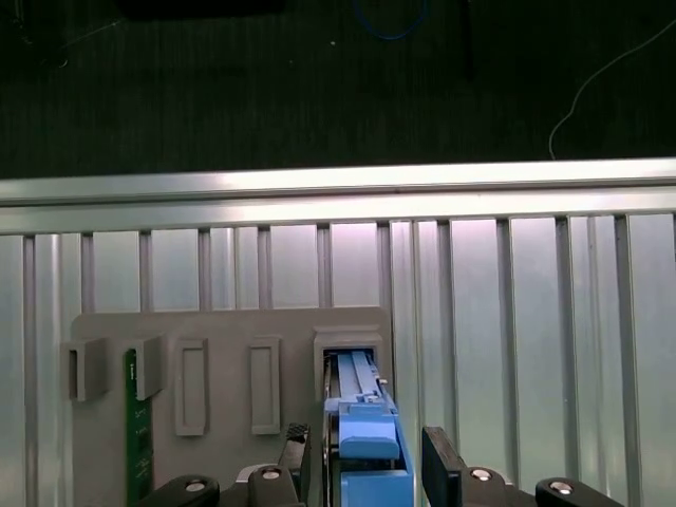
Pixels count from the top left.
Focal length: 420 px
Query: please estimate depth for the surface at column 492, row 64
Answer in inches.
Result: 42.8 inches
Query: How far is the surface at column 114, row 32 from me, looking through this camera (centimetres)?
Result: 107.9 centimetres
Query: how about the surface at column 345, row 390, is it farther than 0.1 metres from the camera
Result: Yes
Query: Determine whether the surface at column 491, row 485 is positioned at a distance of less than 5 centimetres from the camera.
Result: No
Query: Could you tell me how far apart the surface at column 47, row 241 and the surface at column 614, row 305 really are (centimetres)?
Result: 38.1 centimetres
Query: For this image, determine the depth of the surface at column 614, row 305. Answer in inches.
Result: 10.9 inches
